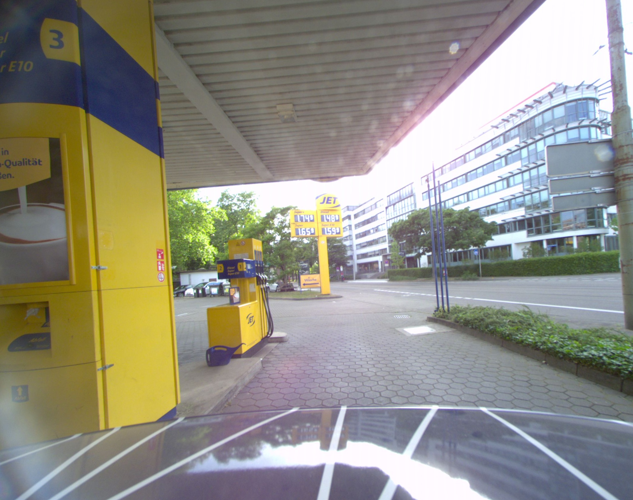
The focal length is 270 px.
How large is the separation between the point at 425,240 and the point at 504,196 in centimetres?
1440

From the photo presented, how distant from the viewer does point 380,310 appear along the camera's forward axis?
12.0m

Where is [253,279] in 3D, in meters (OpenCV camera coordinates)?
(-1.25, 0.62, 5.69)

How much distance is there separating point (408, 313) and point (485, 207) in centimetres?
3667

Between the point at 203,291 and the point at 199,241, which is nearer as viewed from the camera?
the point at 203,291

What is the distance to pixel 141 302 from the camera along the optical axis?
8.46 ft

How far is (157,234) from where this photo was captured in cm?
290

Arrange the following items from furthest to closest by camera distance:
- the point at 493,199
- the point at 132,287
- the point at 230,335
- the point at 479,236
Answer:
the point at 493,199
the point at 479,236
the point at 230,335
the point at 132,287

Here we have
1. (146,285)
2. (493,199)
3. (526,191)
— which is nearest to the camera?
(146,285)

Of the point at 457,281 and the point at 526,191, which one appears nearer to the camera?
the point at 457,281

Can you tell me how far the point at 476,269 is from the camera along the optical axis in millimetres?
31335

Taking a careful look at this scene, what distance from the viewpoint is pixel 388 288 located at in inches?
1024

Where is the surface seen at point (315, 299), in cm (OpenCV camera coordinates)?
(5, 350, 1891)

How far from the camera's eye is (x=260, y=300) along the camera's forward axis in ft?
19.6

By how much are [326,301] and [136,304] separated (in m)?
16.2

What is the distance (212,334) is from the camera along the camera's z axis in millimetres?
4688

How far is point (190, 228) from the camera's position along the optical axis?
37443 mm

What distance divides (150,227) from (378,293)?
20.6 meters

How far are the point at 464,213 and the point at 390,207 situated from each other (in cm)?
3518

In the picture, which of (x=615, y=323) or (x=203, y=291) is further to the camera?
(x=203, y=291)

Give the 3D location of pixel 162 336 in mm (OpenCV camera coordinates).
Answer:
(-1473, 854, 2756)

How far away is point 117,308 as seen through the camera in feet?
7.60

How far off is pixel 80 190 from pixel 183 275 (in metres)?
38.7
